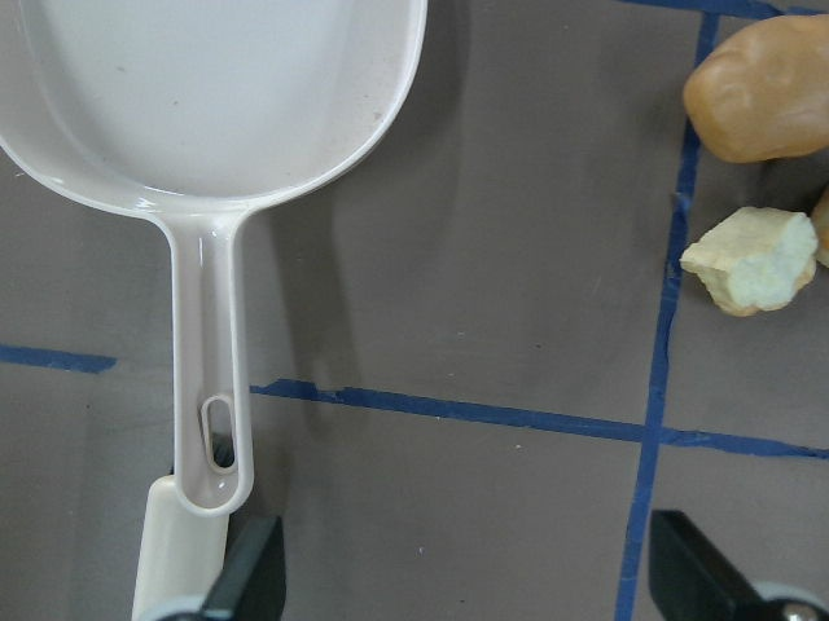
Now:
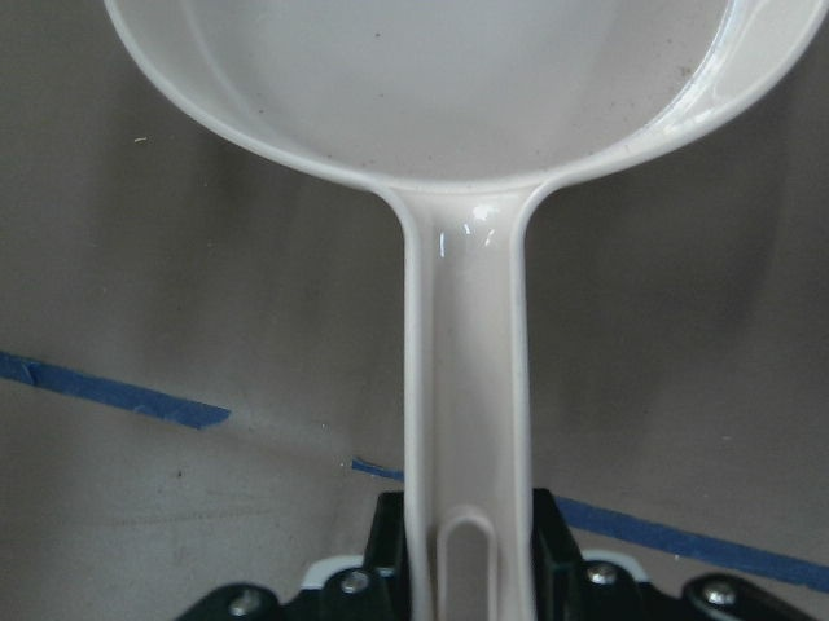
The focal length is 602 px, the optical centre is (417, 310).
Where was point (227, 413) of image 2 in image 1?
[113, 360]
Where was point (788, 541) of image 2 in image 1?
[512, 398]
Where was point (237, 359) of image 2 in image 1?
[114, 321]
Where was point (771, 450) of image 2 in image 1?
[494, 338]
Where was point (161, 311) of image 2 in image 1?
[54, 294]
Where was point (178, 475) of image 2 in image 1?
[86, 408]
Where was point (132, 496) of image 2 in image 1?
[57, 426]
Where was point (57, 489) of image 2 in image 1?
[3, 429]
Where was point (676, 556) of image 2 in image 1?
[438, 417]
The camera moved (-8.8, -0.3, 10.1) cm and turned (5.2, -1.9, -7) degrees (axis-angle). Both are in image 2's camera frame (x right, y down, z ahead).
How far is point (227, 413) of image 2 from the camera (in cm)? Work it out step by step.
In image 1: (113, 360)
Lens distortion: small
Without the rotation = (113, 360) rotated by (-5.2, 1.9, 7) degrees = (128, 378)
Parallax in x = 128 − 227 = -99 px
Pixels from centre = 128 − 417 = -289 px
Depth = (focal length × move right − pixels from centre × move ahead) / parallax = (602 × (-8.8) − (-289) × 10.1) / (-99) = (-5297.6 − (-2918.9)) / (-99) = -2378.7 / (-99) = 24.0 cm
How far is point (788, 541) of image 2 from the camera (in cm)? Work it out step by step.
In image 1: (512, 398)
Lens distortion: small
Without the rotation = (512, 398) rotated by (-5.2, 1.9, 7) degrees = (519, 468)
Parallax in x = 519 − 788 = -269 px
Pixels from centre = 519 − 417 = 102 px
Depth = (focal length × move right − pixels from centre × move ahead) / parallax = (602 × (-8.8) − 102 × 10.1) / (-269) = (-5297.6 − 1030.2) / (-269) = -6327.8 / (-269) = 23.5 cm
